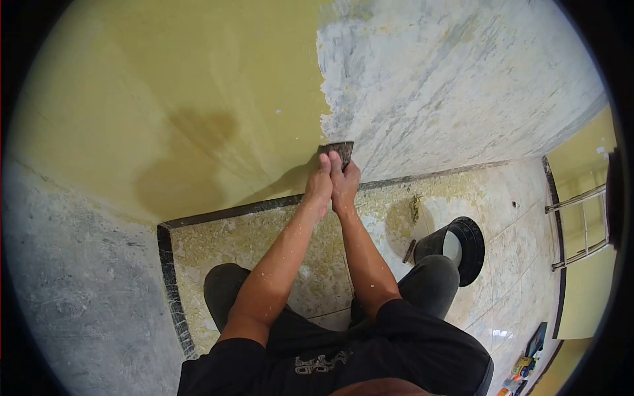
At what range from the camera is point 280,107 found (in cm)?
26.4

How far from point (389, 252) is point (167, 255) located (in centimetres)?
87.7

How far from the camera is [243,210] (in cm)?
68.2

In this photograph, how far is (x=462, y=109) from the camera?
310 millimetres

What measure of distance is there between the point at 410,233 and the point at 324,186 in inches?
22.08

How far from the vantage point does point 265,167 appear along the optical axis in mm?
432

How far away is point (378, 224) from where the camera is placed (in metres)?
0.758

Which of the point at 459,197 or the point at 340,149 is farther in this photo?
the point at 459,197

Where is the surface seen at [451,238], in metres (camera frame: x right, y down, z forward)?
(0.537, 0.154, 0.638)

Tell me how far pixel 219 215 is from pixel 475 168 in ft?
4.244

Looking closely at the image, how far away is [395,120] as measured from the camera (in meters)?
0.342

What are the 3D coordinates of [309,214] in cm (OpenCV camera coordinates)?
(-0.6, 2.8, 36.2)

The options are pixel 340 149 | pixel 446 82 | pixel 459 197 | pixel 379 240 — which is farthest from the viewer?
pixel 459 197

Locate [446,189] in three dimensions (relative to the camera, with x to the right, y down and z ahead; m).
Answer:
(0.640, -0.042, 0.817)

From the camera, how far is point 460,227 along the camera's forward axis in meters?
0.597

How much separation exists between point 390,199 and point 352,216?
451 millimetres

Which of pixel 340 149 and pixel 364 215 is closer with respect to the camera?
pixel 340 149

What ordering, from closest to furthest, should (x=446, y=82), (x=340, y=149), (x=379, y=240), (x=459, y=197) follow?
1. (x=446, y=82)
2. (x=340, y=149)
3. (x=379, y=240)
4. (x=459, y=197)

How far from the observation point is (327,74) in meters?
0.218

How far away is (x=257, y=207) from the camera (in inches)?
27.67

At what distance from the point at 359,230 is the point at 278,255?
172mm

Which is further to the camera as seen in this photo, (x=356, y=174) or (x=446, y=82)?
(x=356, y=174)

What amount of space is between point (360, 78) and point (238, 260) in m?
0.694
